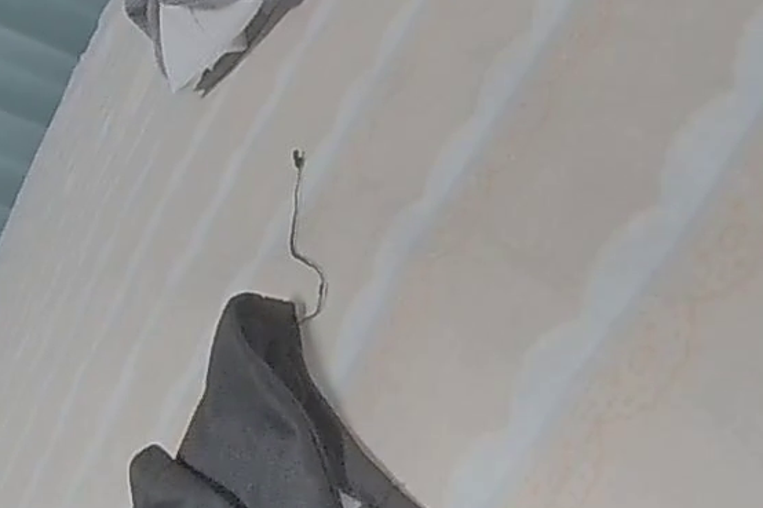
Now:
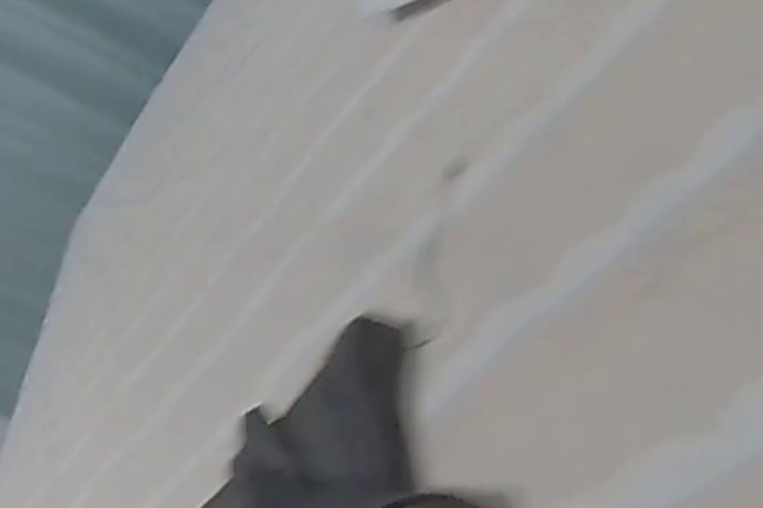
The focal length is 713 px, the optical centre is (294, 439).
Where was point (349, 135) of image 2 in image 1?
[183, 198]
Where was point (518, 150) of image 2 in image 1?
[360, 108]
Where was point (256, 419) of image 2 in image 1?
[151, 459]
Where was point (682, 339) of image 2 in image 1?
[594, 139]
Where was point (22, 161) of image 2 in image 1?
out of view
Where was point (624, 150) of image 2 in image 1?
[466, 48]
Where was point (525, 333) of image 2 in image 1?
[425, 234]
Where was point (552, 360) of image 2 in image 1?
[465, 236]
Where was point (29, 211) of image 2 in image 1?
out of view
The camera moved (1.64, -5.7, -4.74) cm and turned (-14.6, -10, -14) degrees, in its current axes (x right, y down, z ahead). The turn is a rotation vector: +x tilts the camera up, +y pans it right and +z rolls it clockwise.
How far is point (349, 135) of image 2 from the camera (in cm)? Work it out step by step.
Match in image 1: (183, 198)
Lens distortion: too large to triangulate
Estimated depth ≈ 38.5 cm
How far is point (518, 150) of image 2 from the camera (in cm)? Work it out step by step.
Match in image 1: (360, 108)
Lens distortion: too large to triangulate
Estimated depth ≈ 24.7 cm
